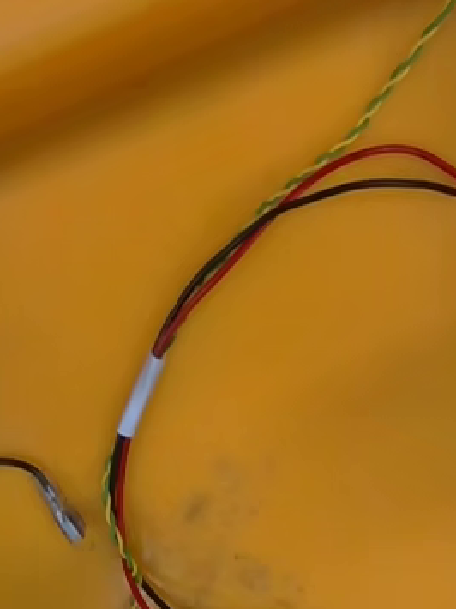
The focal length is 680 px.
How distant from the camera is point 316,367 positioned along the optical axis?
6.90 inches

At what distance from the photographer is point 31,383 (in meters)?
0.173

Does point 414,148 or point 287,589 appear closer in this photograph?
point 414,148

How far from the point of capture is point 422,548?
19.5 cm

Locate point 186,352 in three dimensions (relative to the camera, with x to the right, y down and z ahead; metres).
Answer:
(-0.011, 0.012, 0.172)

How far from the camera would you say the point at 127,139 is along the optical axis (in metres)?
0.155

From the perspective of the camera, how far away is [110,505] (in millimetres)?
181

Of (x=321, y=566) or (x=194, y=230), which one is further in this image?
(x=321, y=566)

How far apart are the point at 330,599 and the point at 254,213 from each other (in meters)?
0.117

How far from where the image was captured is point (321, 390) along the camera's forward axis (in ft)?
0.581

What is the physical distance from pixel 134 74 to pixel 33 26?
0.064 metres

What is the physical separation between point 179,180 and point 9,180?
0.040 meters

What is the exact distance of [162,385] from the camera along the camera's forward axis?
17.5 cm

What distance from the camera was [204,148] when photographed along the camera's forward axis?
0.157 meters

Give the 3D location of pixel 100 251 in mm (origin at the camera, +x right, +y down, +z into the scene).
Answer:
(-31, -13, 163)

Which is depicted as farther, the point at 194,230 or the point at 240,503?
the point at 240,503

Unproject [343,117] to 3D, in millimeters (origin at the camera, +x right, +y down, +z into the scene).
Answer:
(27, -43, 156)

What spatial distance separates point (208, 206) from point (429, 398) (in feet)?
0.254

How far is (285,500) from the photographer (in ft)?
0.614

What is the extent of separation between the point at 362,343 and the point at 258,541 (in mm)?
65

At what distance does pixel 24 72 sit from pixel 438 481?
0.494ft
